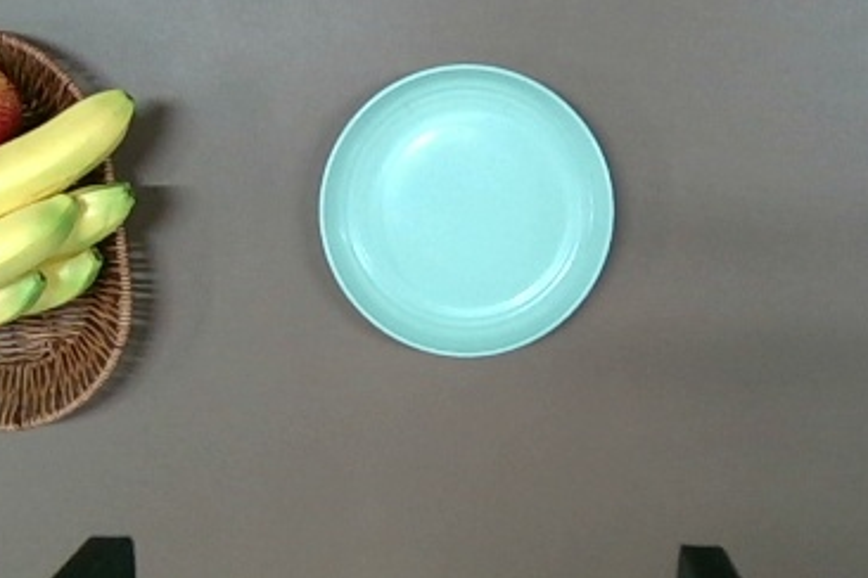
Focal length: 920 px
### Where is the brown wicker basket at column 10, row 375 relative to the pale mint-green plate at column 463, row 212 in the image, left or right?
left

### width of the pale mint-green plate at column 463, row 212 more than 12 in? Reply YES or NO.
NO

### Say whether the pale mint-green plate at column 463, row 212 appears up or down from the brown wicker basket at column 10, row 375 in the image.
up

